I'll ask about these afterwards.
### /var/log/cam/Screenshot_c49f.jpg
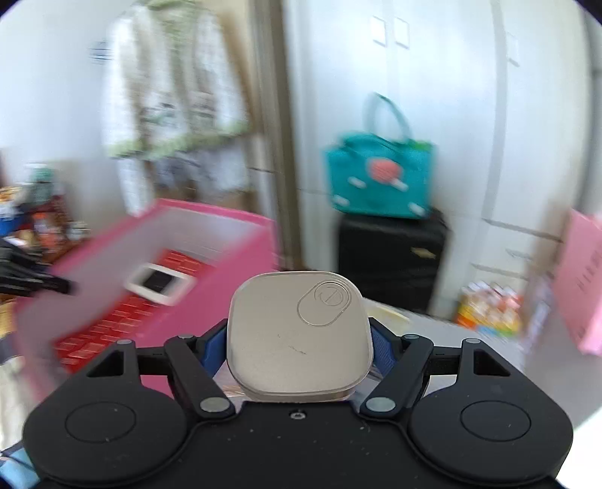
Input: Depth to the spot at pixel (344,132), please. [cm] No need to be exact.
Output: About 90 centimetres.
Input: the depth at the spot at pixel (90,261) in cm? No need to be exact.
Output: 30 centimetres or so.
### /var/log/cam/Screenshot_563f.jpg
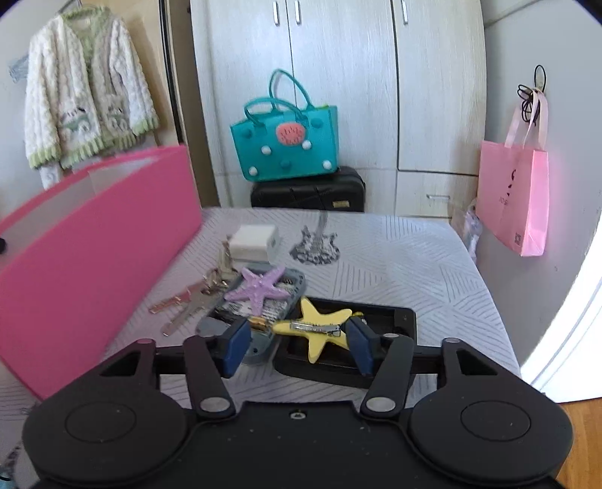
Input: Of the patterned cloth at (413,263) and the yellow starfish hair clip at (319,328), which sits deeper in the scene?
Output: The patterned cloth is farther.
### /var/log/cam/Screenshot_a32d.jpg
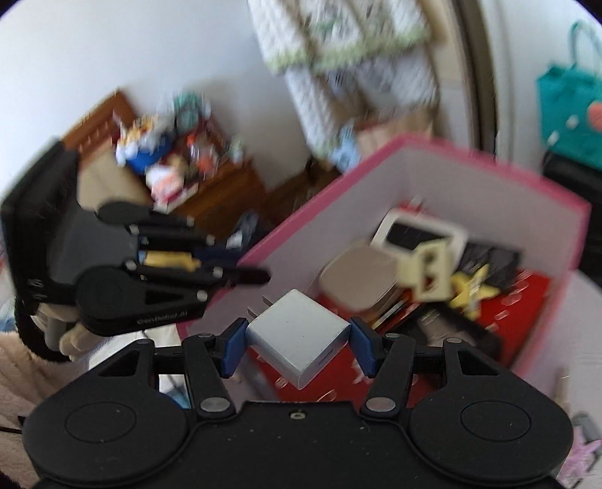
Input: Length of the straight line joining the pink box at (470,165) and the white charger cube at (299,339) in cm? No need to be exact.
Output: ~22 centimetres
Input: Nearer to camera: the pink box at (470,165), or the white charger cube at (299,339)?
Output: It looks like the white charger cube is nearer.
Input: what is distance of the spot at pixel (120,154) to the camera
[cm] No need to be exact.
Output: The spot at pixel (120,154) sits about 95 centimetres away.
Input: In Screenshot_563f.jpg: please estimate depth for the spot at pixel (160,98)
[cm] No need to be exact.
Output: The spot at pixel (160,98) sits about 98 centimetres away.
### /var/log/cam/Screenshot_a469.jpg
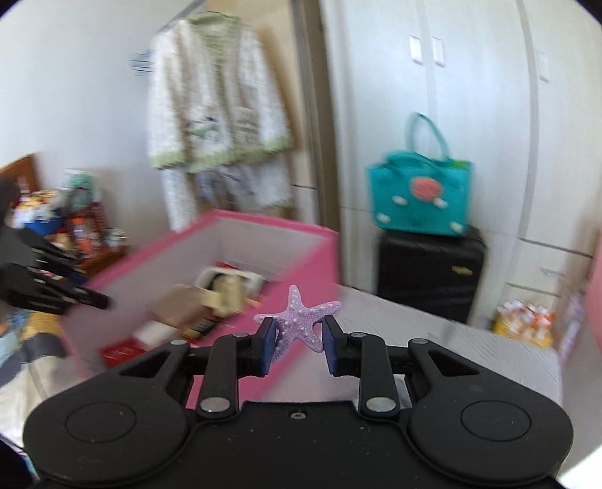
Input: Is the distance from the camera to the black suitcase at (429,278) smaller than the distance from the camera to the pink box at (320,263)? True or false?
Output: false
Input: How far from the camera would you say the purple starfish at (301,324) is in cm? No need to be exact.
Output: That's 13 centimetres.
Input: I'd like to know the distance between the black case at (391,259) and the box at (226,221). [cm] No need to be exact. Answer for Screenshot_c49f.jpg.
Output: Roughly 61 centimetres.
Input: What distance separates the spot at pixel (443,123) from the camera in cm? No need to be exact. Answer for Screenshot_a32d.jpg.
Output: Approximately 101 centimetres.
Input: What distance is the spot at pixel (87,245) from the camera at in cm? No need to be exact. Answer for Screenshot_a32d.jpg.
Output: Approximately 15 centimetres.
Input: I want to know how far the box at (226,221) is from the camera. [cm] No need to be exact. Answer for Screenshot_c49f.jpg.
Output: Close to 35 centimetres.
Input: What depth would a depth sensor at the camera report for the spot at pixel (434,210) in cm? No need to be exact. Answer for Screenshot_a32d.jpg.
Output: About 30 centimetres.
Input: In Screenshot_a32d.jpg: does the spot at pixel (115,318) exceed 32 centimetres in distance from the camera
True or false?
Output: false
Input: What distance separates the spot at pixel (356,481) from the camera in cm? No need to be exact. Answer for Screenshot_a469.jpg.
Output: It's 4 centimetres away.
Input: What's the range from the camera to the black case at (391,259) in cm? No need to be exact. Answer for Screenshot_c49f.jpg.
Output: The depth is 82 centimetres.
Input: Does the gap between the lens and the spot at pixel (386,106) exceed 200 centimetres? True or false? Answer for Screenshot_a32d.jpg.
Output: false
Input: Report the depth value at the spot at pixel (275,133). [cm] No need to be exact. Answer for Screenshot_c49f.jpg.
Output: That's 114 centimetres.
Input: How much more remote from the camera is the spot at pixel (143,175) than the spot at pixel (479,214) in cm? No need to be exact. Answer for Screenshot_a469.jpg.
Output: About 56 centimetres further away.
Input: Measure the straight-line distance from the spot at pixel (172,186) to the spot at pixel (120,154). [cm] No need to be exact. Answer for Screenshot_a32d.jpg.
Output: It comes to 30 centimetres.
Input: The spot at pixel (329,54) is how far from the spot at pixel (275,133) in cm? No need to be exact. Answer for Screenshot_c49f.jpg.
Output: Close to 46 centimetres.
